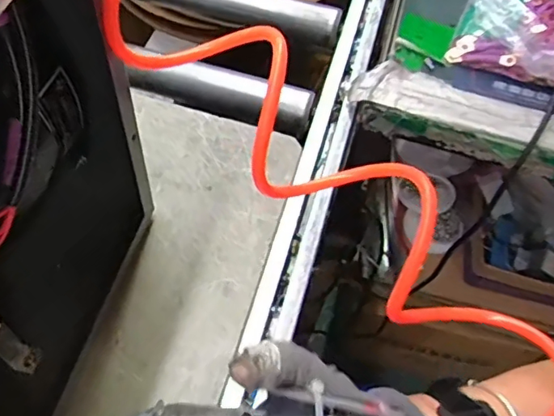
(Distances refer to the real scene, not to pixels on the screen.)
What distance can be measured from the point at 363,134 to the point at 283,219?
0.515 ft

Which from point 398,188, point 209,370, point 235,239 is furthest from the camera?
point 398,188

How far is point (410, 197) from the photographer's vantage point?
0.966 meters

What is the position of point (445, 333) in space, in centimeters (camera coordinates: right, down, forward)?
(29.3, 21.9, 96.7)

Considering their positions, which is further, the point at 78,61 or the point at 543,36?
the point at 543,36

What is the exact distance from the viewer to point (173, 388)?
0.430 metres

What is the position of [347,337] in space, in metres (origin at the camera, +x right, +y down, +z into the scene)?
(0.132, 0.245, 1.043)

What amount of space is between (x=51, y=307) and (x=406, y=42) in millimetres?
454

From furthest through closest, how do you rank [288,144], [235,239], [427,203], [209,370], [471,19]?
[471,19] → [288,144] → [235,239] → [209,370] → [427,203]

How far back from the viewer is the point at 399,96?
22.51 inches

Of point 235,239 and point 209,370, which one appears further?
point 235,239

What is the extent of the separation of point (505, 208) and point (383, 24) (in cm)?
38.3

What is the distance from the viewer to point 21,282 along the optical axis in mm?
427

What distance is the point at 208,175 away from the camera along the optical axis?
0.534 m

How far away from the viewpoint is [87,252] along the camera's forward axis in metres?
0.451

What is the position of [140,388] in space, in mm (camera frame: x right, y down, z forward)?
(-107, 141, 426)

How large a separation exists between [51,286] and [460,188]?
29.32 inches

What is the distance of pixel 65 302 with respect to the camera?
44.3cm

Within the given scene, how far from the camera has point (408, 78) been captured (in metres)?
0.585

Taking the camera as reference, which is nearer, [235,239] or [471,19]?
[235,239]

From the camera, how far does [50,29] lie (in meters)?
0.335

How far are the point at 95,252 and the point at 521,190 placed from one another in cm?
70.5

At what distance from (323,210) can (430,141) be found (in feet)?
0.536
